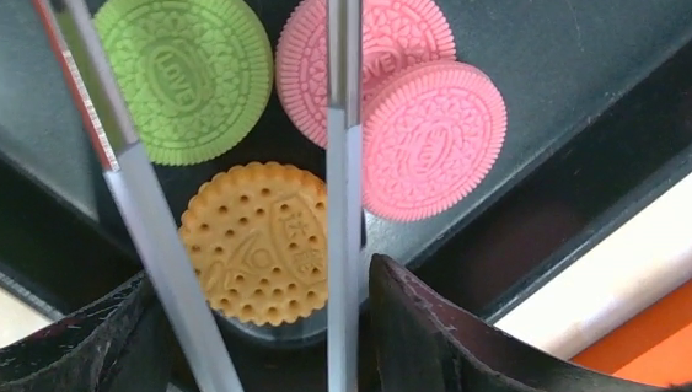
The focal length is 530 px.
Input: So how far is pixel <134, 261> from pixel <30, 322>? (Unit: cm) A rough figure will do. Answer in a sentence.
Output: The Euclidean distance from pixel <134, 261> to pixel <30, 322> measures 4 centimeters.
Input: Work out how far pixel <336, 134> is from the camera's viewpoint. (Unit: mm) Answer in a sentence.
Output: The camera is separated from pixel <336, 134> by 113 millimeters.
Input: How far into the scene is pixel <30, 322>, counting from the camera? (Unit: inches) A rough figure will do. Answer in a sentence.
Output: Relative to the camera, pixel <30, 322> sits at a depth of 6 inches.
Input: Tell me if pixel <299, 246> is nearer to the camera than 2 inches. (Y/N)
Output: N.
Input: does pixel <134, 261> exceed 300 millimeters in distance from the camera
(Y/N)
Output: N.
